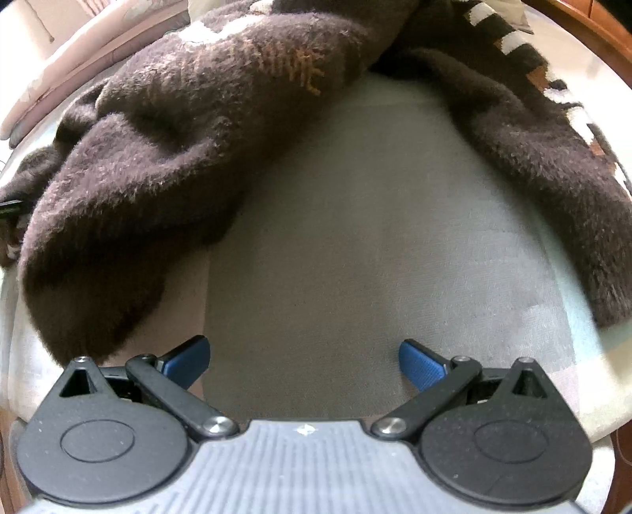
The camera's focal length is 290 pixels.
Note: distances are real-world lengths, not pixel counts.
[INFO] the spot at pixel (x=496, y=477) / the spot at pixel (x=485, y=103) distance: 10 inches
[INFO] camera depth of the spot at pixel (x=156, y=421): 2 inches
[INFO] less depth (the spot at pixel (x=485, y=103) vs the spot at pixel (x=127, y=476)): The spot at pixel (x=127, y=476)
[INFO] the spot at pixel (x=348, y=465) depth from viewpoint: 2 inches
